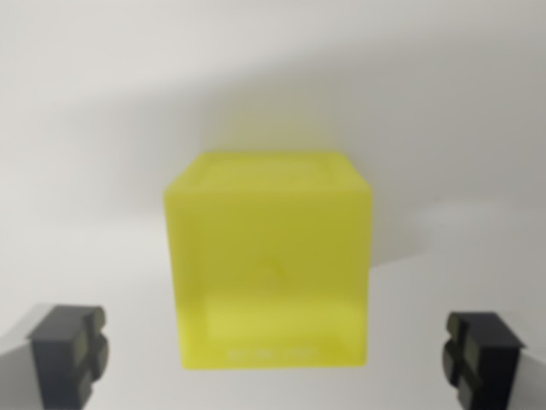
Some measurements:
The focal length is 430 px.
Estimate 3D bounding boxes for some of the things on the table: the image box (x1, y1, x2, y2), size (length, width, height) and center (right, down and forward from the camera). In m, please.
yellow cube: [165, 152, 372, 369]; [0.053, 0.053, 0.053]; [0.000, 0.013, 0.142] m

